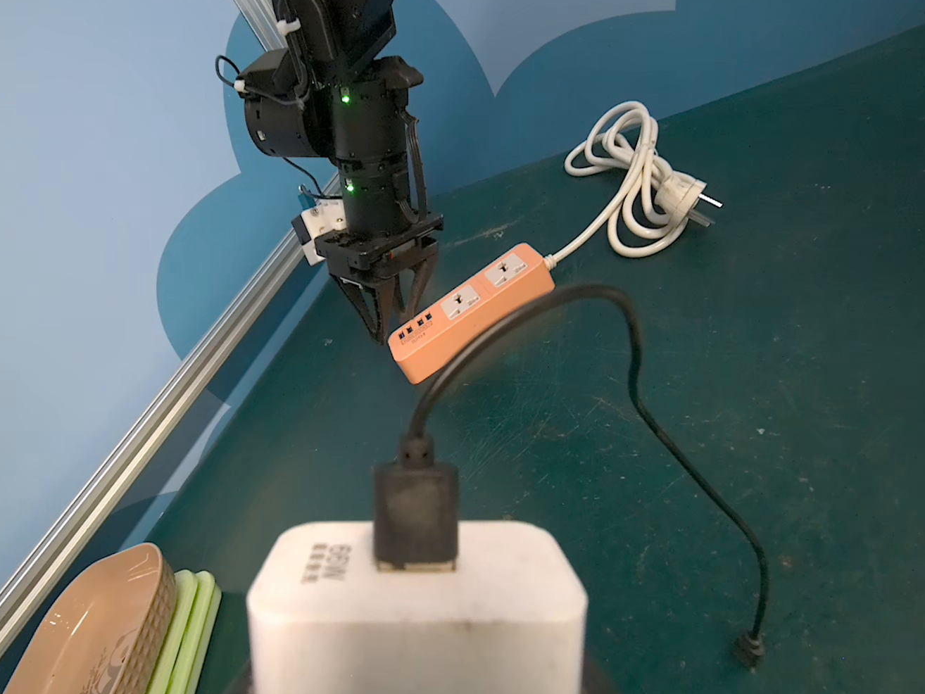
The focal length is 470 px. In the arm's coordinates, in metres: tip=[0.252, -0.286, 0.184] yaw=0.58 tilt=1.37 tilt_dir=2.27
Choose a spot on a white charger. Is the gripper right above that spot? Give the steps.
White charger: pixel (415, 645)
Going straight down, the gripper lands at: (414, 635)
Gap right in the picture ≈ 0.017 m
Gap up in the picture ≈ -0.015 m
Picture right, in the arm's axes = (cos(yaw), sin(yaw)) = (cos(0.58), sin(0.58)) = (0.836, 0.548)
Picture up, in the arm's axes = (-sin(yaw), cos(yaw)) = (-0.548, 0.836)
Move = gap right × picture right + gap up × picture up = 0.017 × (0.836, 0.548) + (-0.015) × (-0.548, 0.836) = (0.022, -0.003) m
New position = tip + move = (0.252, -0.286) + (0.022, -0.003) = (0.274, -0.289) m
Distance to move = √(0.022² + (-0.003)²) = 0.022 m
Lined up (within 0.02 m)? 0.022 ≥ 0.02, so no
